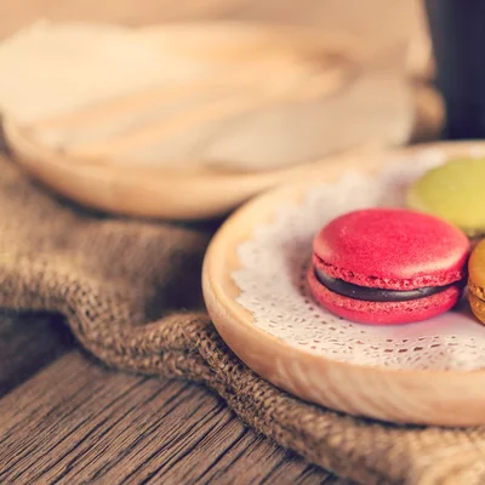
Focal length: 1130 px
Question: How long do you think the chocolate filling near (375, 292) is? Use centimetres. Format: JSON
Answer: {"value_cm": 3.8}

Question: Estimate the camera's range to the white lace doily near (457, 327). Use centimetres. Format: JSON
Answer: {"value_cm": 32.0}

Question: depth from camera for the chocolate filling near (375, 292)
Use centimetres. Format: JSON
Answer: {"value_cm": 32.0}

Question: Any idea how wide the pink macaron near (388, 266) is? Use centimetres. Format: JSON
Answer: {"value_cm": 4.5}

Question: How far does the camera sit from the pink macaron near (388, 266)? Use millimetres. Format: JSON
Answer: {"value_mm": 320}

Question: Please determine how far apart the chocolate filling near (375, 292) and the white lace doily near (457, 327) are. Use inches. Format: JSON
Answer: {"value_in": 1.0}

